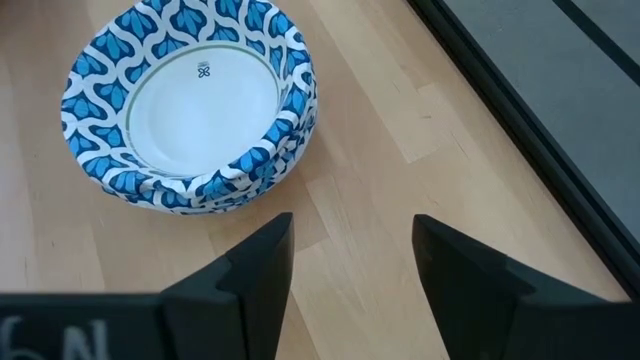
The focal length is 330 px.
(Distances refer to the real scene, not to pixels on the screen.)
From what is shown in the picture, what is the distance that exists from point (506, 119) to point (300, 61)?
207 millimetres

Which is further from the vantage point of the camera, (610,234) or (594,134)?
(594,134)

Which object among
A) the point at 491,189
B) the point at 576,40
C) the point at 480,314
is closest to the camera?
the point at 480,314

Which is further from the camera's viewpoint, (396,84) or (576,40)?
(576,40)

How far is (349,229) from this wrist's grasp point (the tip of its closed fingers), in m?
0.171

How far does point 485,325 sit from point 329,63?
30.4cm

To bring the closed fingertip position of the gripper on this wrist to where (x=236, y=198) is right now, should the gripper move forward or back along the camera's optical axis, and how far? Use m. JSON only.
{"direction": "forward", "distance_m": 0.107}

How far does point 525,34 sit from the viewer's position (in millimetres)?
1502

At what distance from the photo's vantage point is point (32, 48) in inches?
13.37

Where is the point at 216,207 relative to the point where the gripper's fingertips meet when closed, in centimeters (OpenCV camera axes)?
(-8.1, -0.1, 11.0)

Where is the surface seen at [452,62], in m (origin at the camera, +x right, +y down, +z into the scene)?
(0.135, -0.122, 0.331)

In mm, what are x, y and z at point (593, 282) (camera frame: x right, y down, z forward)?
(223, 83, 263)

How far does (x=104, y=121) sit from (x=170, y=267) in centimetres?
12.6

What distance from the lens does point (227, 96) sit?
0.907 feet

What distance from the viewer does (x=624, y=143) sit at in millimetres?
1333

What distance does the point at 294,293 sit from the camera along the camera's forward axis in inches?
10.30

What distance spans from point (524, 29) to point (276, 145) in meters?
1.777

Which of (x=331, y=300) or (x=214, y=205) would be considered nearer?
(x=214, y=205)

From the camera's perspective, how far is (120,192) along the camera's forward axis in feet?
0.660

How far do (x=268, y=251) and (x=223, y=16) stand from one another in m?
0.243

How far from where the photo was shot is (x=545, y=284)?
2.55 inches

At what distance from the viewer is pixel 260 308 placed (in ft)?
0.246

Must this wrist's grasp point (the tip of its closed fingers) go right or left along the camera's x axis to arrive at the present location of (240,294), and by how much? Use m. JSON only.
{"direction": "left", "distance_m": 0.026}

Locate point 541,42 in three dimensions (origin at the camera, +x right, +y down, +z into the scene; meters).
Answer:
(1.023, -0.644, 1.491)

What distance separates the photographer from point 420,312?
0.841ft

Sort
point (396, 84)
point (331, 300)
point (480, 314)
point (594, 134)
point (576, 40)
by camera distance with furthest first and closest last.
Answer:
point (576, 40)
point (594, 134)
point (396, 84)
point (331, 300)
point (480, 314)

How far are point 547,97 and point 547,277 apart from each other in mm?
1677
